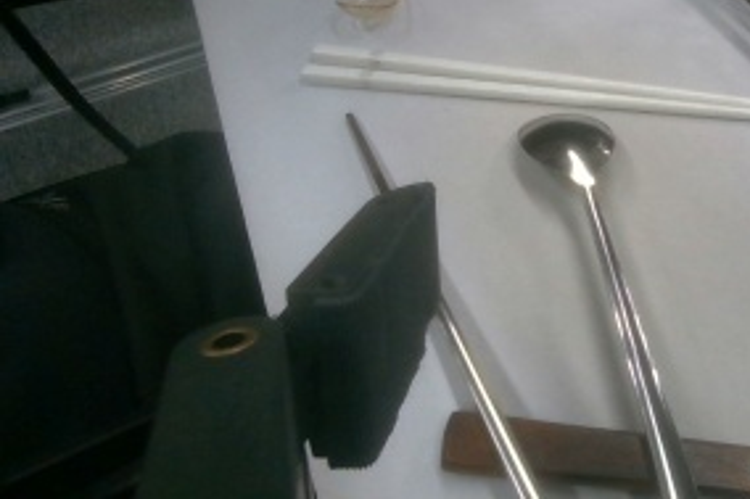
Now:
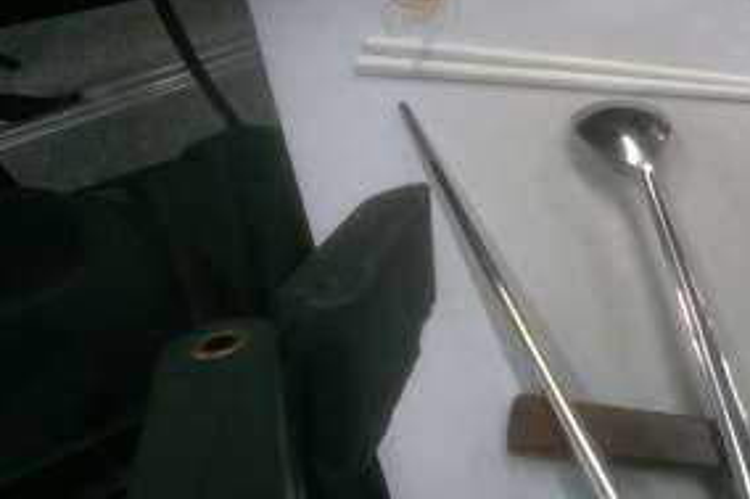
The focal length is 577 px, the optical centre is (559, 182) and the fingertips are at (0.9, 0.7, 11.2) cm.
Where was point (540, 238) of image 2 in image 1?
[482, 253]
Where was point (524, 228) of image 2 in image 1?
[466, 242]
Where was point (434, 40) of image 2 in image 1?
[383, 51]
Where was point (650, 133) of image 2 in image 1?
[596, 148]
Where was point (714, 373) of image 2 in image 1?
[645, 388]
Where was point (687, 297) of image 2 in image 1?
[623, 313]
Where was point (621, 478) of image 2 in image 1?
[552, 493]
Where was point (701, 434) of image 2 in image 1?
[633, 449]
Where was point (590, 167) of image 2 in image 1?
[534, 181]
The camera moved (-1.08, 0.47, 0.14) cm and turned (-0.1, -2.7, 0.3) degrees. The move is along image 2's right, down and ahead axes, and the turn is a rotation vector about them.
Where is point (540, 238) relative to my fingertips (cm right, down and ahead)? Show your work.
Same point in image 1: (482, 253)
Lens distortion: small
Corrected for the turn = (482, 253) rotated by (0.1, 2.7, -0.3) degrees = (510, 252)
Parallax in x = 510 - 540 = -30 px
Pixels from centre = 510 - 559 = -49 px
Depth = (focal length * move right - pixels from centre * move ahead) / parallax = (577 * (-1.08) - (-49) * 0.14) / (-30) = (-623.16 - (-6.86)) / (-30) = -616.3 / (-30) = 20.5 cm
Right of the camera = (x - centre x) * depth / focal length = (540 - 559) * 20.5 / 577 = -0.7 cm
Down from the camera = (y - centre y) * depth / focal length = (238 - 182) * 20.5 / 577 = 2.0 cm
Offset = (right, down, depth) - fingertips = (-0.7, 2.0, 20.5) - (0.9, 0.7, 11.2) = (-1.6, 1.3, 9.3) cm
Is that point where the fingertips would close? no
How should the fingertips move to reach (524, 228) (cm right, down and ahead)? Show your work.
Same point in image 1: (466, 242)
Lens distortion: small
Corrected for the turn = (466, 242) rotated by (0.1, 2.7, -0.3) degrees = (494, 241)
Parallax in x = 494 - 524 = -30 px
Pixels from centre = 494 - 559 = -65 px
Depth = (focal length * move right - pixels from centre * move ahead) / parallax = (577 * (-1.08) - (-65) * 0.14) / (-30) = (-623.16 - (-9.1)) / (-30) = -614.06 / (-30) = 20.5 cm
Right of the camera = (x - centre x) * depth / focal length = (524 - 559) * 20.5 / 577 = -1.2 cm
Down from the camera = (y - centre y) * depth / focal length = (228 - 182) * 20.5 / 577 = 1.6 cm
Offset = (right, down, depth) - fingertips = (-1.2, 1.6, 20.5) - (0.9, 0.7, 11.2) = (-2.1, 0.9, 9.3) cm
Is that point where the fingertips would close? no
